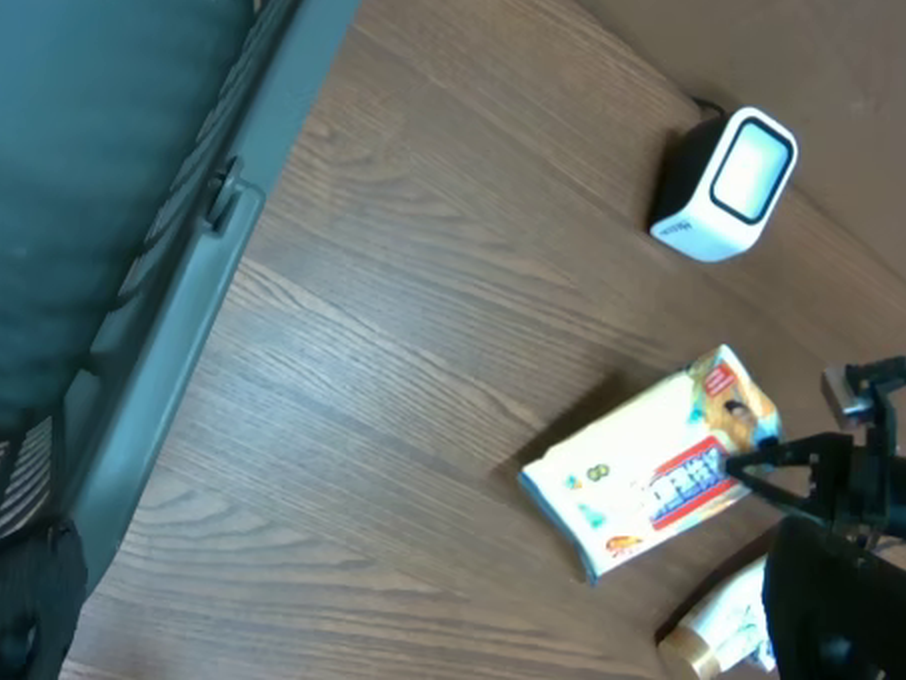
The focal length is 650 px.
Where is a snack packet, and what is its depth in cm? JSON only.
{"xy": [625, 483], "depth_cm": 52.4}
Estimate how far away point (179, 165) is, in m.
0.42
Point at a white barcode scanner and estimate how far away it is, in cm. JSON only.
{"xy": [733, 161], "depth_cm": 57.5}
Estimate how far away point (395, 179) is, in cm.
52.5
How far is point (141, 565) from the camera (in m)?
0.42
